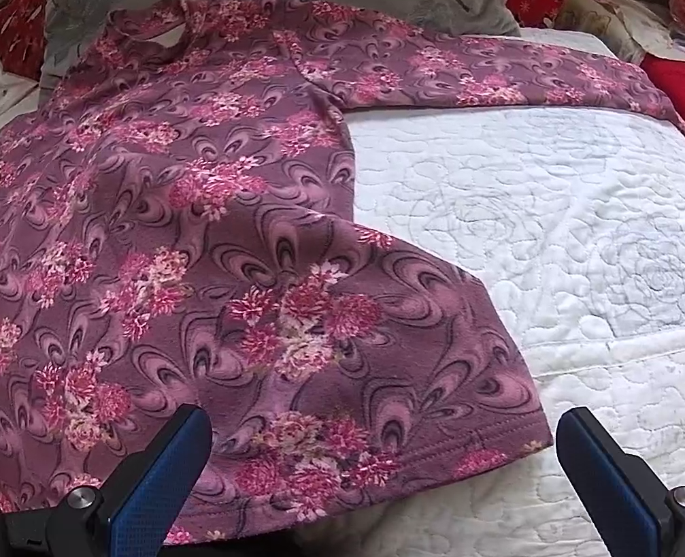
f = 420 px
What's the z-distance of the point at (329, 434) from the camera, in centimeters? 18.7 centimeters
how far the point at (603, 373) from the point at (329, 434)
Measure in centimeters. 14.4 centimeters
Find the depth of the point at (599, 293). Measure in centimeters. 21.0 centimeters
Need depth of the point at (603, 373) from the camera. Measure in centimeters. 18.5 centimeters
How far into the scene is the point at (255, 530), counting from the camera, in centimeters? 17.2 centimeters
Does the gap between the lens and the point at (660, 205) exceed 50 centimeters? No
